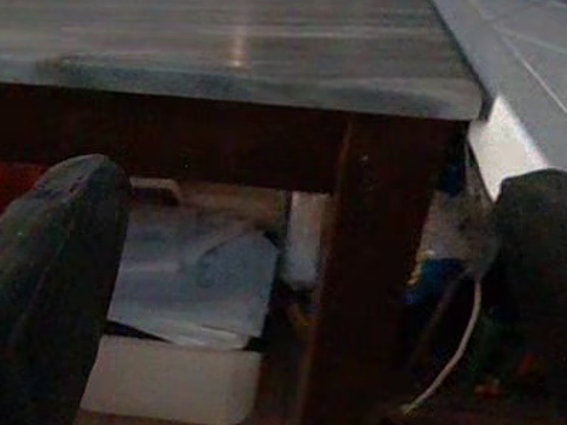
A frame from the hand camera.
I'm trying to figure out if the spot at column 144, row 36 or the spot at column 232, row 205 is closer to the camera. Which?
The spot at column 144, row 36.
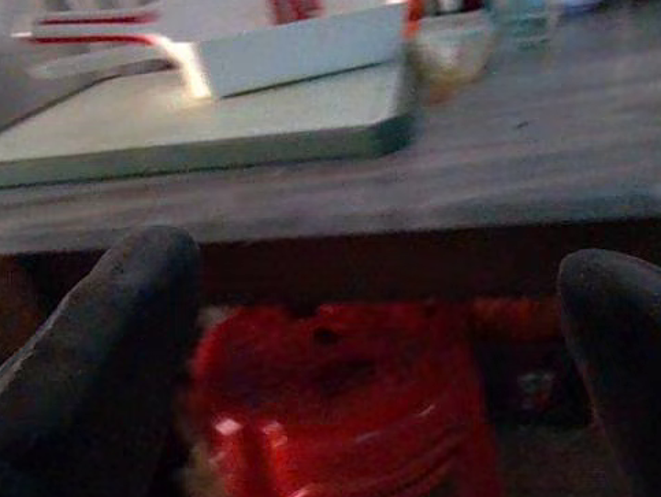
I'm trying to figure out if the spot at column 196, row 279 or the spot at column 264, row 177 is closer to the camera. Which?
The spot at column 196, row 279.
